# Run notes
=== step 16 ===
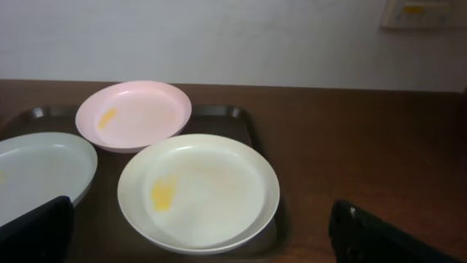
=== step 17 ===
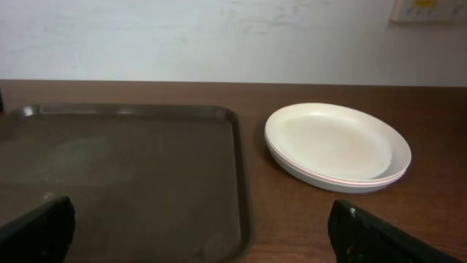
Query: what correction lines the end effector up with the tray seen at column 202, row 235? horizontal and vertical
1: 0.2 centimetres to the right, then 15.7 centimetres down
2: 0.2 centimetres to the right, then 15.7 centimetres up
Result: 1
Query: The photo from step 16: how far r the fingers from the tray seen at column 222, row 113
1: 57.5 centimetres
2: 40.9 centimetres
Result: 2
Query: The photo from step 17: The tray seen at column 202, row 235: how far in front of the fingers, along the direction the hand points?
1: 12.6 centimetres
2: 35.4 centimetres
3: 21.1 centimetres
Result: 1
